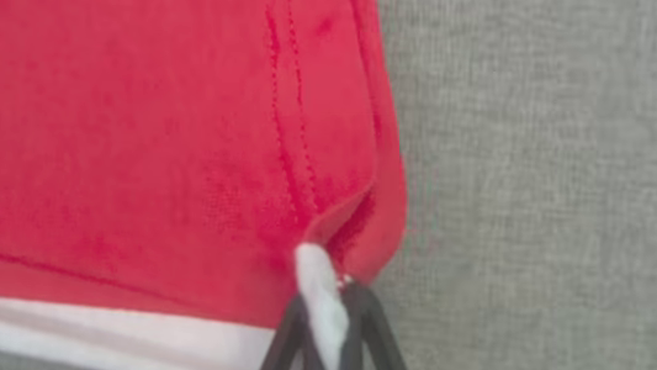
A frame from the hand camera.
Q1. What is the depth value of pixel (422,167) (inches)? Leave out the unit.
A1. 5.4

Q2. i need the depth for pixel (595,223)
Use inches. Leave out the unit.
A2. 5.3

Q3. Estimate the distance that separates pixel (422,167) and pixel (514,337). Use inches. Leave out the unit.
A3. 1.7

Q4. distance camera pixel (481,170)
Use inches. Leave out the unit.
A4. 5.4

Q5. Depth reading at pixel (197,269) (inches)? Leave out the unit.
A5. 4.7

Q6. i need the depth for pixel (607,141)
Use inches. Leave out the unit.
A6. 5.4

